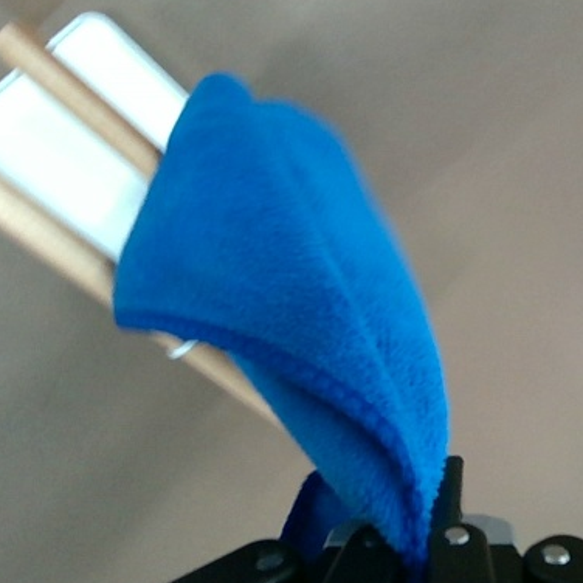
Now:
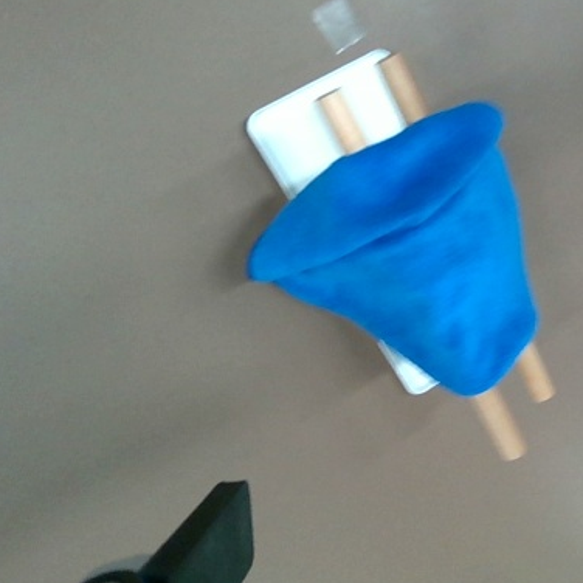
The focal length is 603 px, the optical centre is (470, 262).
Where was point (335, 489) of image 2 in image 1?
[229, 528]
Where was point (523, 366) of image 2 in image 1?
hidden
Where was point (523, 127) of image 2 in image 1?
[327, 64]
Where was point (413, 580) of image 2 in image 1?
out of view
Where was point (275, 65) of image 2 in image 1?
out of view
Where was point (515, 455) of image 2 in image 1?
hidden
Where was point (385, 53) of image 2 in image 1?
[96, 15]
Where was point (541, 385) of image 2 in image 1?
hidden
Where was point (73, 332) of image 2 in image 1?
out of view
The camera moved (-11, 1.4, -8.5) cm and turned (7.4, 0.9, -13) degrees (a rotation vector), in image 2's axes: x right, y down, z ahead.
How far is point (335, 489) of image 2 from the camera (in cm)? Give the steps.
In image 1: (229, 528)
Lens distortion: small
Corrected for the turn = (229, 528) rotated by (-7.4, -0.9, 13) degrees = (136, 560)
Shift in x = 136 - 335 = -199 px
Pixels from centre = 136 - 470 = -334 px
Depth = (focal length × move right - pixels from centre × move ahead) / shift = (603 × (-11) - (-334) × (-8.5)) / (-199) = (-6633 - 2839) / (-199) = -9472 / (-199) = 47.6 cm
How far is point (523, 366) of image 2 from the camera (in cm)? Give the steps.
In image 1: hidden, so can't triangulate
Estimated depth ≈ 39.5 cm
